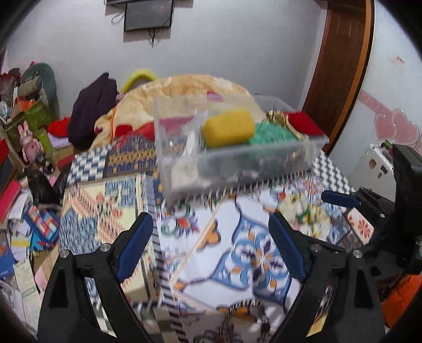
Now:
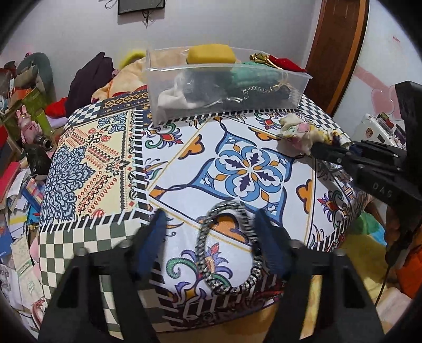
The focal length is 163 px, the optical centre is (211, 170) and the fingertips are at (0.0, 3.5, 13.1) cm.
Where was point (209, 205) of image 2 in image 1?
[227, 297]
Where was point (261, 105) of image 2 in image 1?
[275, 173]
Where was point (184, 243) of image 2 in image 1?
[207, 325]
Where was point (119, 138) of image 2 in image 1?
[131, 217]
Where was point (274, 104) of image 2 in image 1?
[288, 169]
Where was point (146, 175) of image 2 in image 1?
[167, 268]
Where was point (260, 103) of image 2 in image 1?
[275, 172]
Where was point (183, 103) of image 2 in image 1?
[198, 184]
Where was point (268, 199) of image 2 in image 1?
[276, 285]
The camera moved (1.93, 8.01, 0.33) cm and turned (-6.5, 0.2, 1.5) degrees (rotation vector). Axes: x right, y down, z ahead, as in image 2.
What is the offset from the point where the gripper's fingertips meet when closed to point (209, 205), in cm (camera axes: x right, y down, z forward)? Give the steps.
In image 1: (227, 297)
Lens distortion: too large to triangulate
Depth by eye: about 13.4 cm
Right of the camera = (x - centre x) * depth / focal length = (209 - 211) * 13.4 / 163 = -0.2 cm
Down from the camera = (y - centre y) * depth / focal length = (205 - 170) * 13.4 / 163 = 2.9 cm
From the fingertips = (right, down, depth) - fingertips = (-0.2, 2.9, 13.4) - (0.0, 3.5, 13.1) = (-0.2, -0.6, 0.3) cm
Between the fingers? yes
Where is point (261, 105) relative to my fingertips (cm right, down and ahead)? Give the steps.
In image 1: (275, 173)
Lens distortion: too large to triangulate
Depth by eye: about 23.1 cm
Right of the camera: about 7.8 cm
Down from the camera: about -10.2 cm
From the fingertips = (right, down, depth) - fingertips = (7.8, -10.2, 23.1) - (0.0, 3.5, 13.1) = (7.8, -13.7, 10.0) cm
Between the fingers? no
